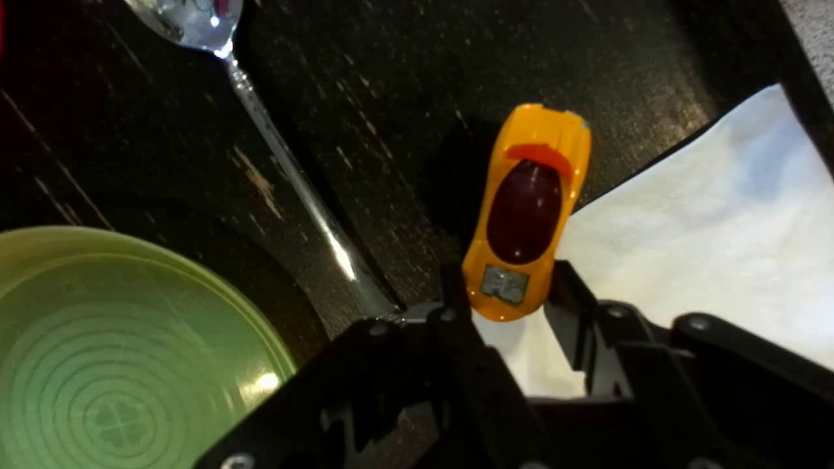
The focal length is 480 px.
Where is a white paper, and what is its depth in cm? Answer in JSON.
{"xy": [705, 238], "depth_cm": 18.9}
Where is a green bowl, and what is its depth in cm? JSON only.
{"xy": [146, 355], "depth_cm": 20.8}
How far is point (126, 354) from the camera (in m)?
0.208
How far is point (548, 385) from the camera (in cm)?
20.5
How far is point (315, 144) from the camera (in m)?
0.188
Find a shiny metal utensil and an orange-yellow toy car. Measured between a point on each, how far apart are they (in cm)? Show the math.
Shiny metal utensil: at (195, 23), depth ~ 16.9 cm
Orange-yellow toy car: at (543, 144), depth ~ 14.8 cm
Offset in the image plane ~ 12.7 cm
Depth offset = 16.9 - 14.8 = 2.1 cm
Distance = sqrt(offset in the image plane**2 + depth offset**2) = sqrt(12.7**2 + 2.1**2) = 12.9 cm
